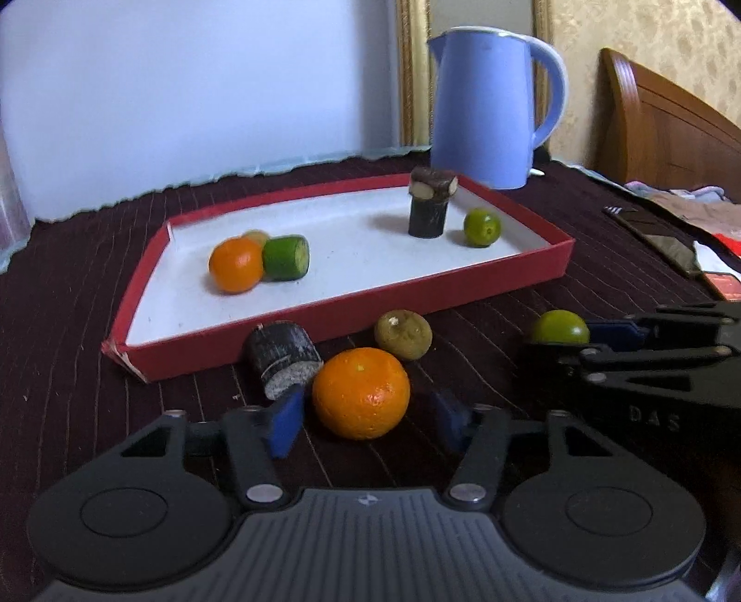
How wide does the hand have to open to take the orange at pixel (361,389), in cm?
4.0 centimetres.
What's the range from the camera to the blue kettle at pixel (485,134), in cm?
39.9 centimetres.
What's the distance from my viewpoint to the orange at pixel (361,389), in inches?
5.1 inches.
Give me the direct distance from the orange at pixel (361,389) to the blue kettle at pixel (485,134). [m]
0.406 metres.
